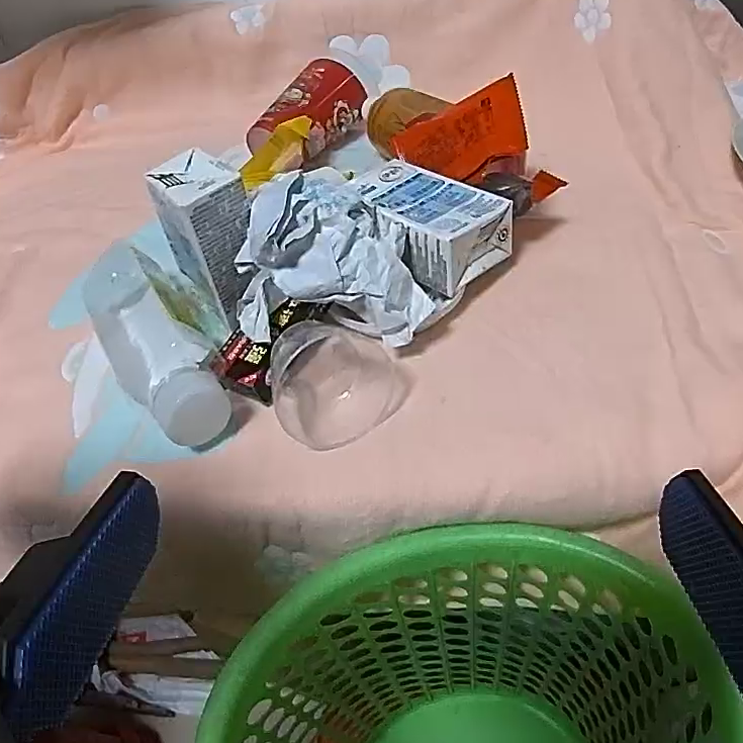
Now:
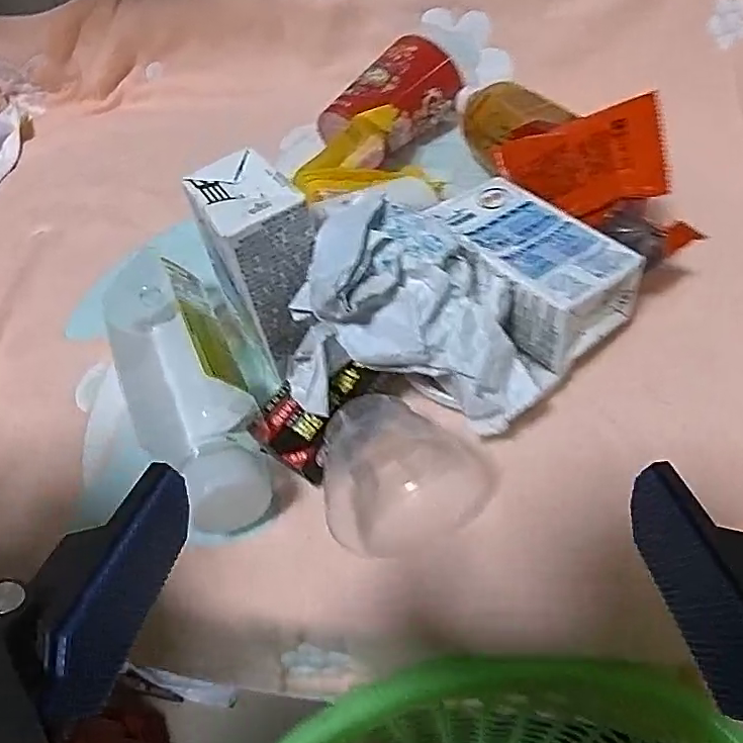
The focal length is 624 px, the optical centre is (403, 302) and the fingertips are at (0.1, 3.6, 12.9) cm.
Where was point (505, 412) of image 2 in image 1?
[411, 325]
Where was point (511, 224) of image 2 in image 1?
[405, 190]
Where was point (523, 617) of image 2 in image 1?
[447, 484]
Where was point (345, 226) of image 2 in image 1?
[272, 195]
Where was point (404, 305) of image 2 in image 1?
[322, 246]
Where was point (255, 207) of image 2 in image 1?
[203, 185]
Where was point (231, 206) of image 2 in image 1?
[185, 188]
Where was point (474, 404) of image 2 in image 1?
[384, 319]
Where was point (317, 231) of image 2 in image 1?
[252, 202]
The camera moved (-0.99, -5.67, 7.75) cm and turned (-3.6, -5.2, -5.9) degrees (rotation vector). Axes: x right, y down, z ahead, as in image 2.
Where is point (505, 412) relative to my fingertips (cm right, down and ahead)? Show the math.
Match in image 1: (411, 325)
Lens distortion: small
With the camera's turn undone = (411, 325) rotated by (3.6, 5.2, 5.9) degrees = (467, 289)
Disparity in y = 289 - 412 = -123 px
Pixels from centre = 289 - 302 = -13 px
Depth = (focal length × move down - pixels from centre × move ahead) / disparity = (624 × (-5.67) - (-13) × 7.75) / (-123) = (-3538.08 - (-100.75)) / (-123) = -3437.33 / (-123) = 27.9 cm
Right of the camera = (x - centre x) × depth / focal length = (505 - 403) × 27.9 / 624 = 4.6 cm
Down from the camera = (y - centre y) × depth / focal length = (412 - 302) × 27.9 / 624 = 4.9 cm
Offset = (right, down, depth) - fingertips = (4.6, 4.9, 27.9) - (0.1, 3.6, 12.9) = (4.5, 1.3, 15.0) cm
If I closed now, would that point be between the fingertips? no
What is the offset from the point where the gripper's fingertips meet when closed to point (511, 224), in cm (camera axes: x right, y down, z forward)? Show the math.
Match in image 1: (405, 190)
Lens distortion: small
With the camera's turn undone = (405, 190) rotated by (3.6, 5.2, 5.9) degrees = (476, 152)
Disparity in y = 152 - 224 = -72 px
Pixels from centre = 152 - 302 = -150 px
Depth = (focal length × move down - pixels from centre × move ahead) / disparity = (624 × (-5.67) - (-150) × 7.75) / (-72) = (-3538.08 - (-1162.5)) / (-72) = -2375.58 / (-72) = 33.0 cm
Right of the camera = (x - centre x) × depth / focal length = (511 - 403) × 33.0 / 624 = 5.7 cm
Down from the camera = (y - centre y) × depth / focal length = (224 - 302) × 33.0 / 624 = -4.1 cm
Offset = (right, down, depth) - fingertips = (5.7, -4.1, 33.0) - (0.1, 3.6, 12.9) = (5.6, -7.7, 20.1) cm
If I closed now, would that point be between the fingertips? no
